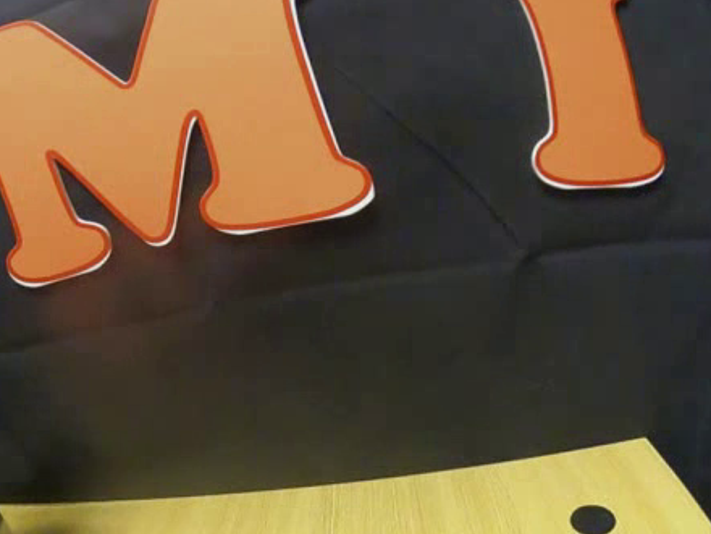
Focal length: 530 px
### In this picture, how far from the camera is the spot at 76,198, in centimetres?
48.4 centimetres

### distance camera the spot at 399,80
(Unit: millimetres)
485 millimetres

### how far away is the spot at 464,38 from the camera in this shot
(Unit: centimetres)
47.5 centimetres

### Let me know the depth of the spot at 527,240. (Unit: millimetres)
555 millimetres

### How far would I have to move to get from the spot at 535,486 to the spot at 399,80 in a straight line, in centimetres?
58.5 centimetres

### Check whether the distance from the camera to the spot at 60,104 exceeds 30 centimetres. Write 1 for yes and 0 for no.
1

